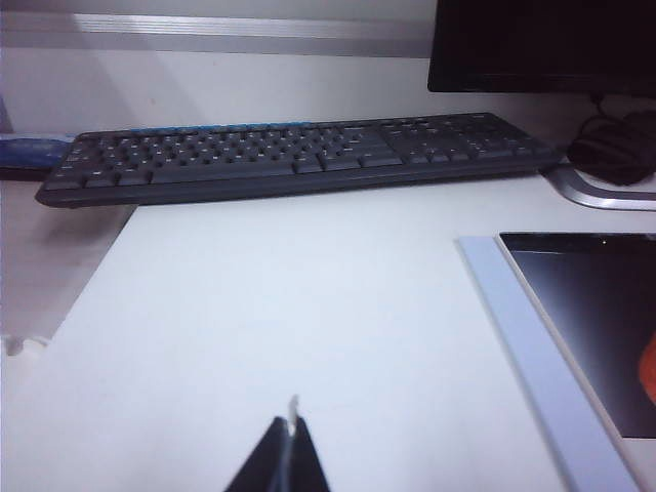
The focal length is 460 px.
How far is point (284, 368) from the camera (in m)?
0.231
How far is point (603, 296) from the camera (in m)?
0.284
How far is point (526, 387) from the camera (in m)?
0.223
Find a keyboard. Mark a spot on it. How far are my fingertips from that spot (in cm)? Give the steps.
Where the fingertips would meet: at (291, 433), depth ≈ 9.5 cm
Keyboard: at (297, 153), depth ≈ 41.3 cm
Ahead = object depth - fingertip depth = 41.3 - 9.5 = 31.8 cm
Right of the fingertips ≈ -2.5 cm
Down from the fingertips ≈ -12.1 cm
Straight-line distance = sqrt(ahead^2 + right^2 + down^2) = sqrt(31.8^2 + (-2.5)^2 + (-12.1)^2) = 34.1 cm
